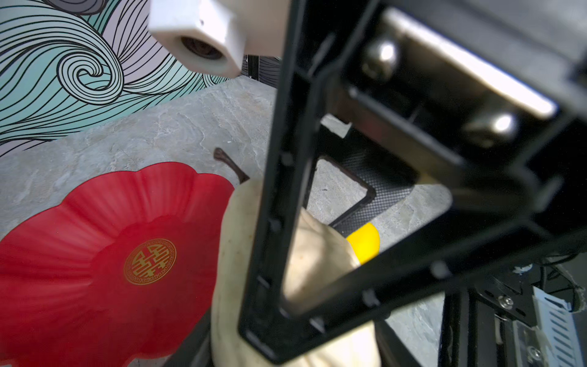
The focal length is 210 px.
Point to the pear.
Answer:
[231, 254]

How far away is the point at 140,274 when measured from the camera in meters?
0.256

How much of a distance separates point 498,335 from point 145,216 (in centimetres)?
48.9

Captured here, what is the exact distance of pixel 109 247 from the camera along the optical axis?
0.273 metres

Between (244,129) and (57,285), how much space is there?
393mm

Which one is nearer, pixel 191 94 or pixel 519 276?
pixel 519 276

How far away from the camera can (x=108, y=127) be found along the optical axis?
0.458 metres

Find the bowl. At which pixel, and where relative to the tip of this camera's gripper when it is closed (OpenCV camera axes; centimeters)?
[95,254], offset (-24.9, 2.8, 17.1)

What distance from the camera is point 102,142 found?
16.53 inches

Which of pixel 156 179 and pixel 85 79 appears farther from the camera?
pixel 85 79

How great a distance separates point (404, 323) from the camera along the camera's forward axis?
0.820 feet

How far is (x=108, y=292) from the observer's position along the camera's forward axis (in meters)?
0.239

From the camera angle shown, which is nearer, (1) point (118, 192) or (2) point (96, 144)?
(1) point (118, 192)

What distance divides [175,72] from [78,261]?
1.674 ft

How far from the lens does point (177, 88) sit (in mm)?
599

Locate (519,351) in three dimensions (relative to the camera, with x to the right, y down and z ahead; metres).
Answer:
(0.266, 0.175, 0.236)

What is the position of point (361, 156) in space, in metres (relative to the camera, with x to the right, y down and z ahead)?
(0.038, -0.016, 0.108)

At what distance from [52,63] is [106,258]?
1.294ft

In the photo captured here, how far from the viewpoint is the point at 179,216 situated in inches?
12.41
